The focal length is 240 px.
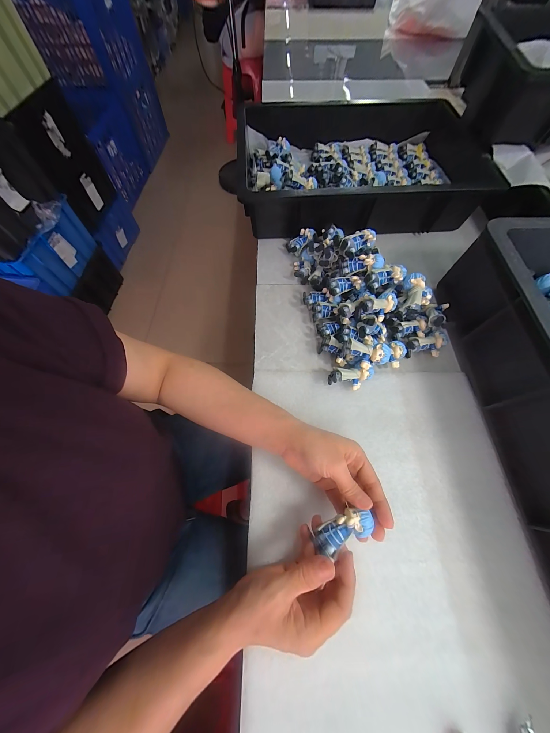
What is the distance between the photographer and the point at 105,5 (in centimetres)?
150.8

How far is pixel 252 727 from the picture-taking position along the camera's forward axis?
214 mm

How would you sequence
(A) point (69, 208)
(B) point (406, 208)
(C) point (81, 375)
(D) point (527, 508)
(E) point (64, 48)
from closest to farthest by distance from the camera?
(C) point (81, 375)
(D) point (527, 508)
(B) point (406, 208)
(A) point (69, 208)
(E) point (64, 48)

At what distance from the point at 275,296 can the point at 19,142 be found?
122.5cm

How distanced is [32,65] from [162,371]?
4.857 ft

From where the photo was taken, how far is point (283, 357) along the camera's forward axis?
1.200 ft

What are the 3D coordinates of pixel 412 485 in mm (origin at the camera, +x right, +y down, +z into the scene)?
(169, 146, 293)

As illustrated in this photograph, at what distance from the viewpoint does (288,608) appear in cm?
20.0

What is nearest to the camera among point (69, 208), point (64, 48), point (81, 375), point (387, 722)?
point (81, 375)

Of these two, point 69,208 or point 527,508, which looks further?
point 69,208

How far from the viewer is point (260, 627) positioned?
19.8cm

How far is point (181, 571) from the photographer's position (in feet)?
1.311

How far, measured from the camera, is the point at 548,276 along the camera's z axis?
0.369 meters

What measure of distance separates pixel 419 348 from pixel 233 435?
0.963 feet

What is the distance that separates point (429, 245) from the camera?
0.474 metres

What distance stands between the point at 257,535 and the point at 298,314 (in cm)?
31.4

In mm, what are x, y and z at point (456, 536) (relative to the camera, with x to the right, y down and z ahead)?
(207, 195, 273)

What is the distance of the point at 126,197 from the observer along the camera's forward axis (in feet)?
5.837

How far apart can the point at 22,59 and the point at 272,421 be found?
1.601 metres

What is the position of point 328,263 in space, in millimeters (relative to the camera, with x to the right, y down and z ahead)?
(87, -169, 391)

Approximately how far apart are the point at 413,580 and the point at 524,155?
0.676 metres

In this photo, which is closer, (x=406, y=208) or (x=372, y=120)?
(x=406, y=208)
